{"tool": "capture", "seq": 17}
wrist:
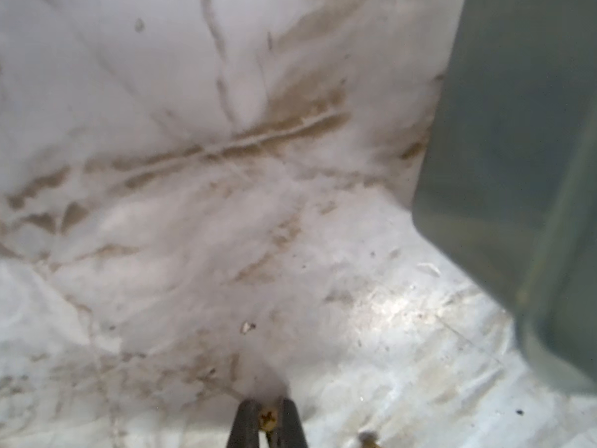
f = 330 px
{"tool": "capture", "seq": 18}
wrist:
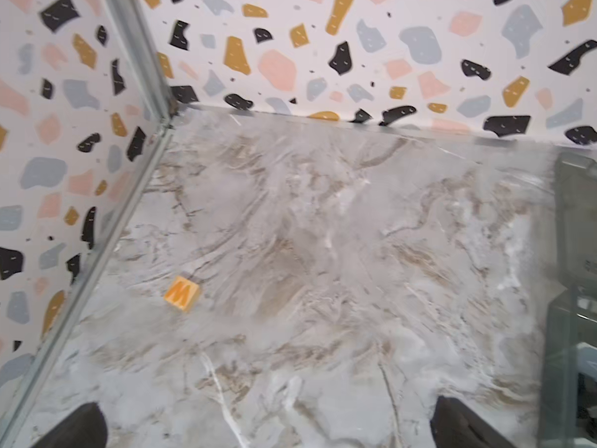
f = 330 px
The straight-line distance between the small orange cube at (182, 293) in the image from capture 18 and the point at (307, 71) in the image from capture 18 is 13 inches.
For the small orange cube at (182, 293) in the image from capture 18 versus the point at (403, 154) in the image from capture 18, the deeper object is the point at (403, 154) in the image from capture 18.
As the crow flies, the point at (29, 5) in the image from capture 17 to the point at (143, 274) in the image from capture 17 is 2 inches.
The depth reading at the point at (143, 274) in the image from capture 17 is 3 inches.
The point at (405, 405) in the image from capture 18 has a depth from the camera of 12 inches.
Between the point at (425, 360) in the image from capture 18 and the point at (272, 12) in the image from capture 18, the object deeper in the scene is the point at (272, 12) in the image from capture 18.
